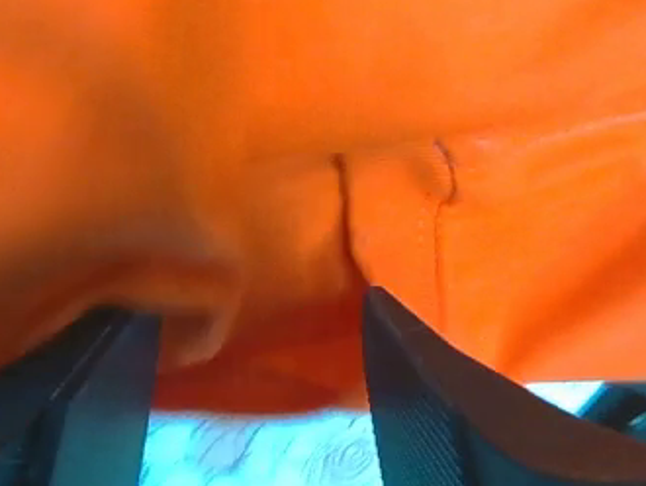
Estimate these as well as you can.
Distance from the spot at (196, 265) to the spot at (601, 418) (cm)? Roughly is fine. roughly 17 cm
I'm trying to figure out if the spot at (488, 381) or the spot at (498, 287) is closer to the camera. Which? the spot at (488, 381)
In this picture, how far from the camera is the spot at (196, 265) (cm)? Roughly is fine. roughly 14 cm
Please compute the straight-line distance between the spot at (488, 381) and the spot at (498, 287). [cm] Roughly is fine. roughly 8 cm
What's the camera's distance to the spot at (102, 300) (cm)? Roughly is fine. roughly 13 cm
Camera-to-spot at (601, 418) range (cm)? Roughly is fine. roughly 26 cm
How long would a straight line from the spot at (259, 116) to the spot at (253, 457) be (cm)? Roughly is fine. roughly 11 cm
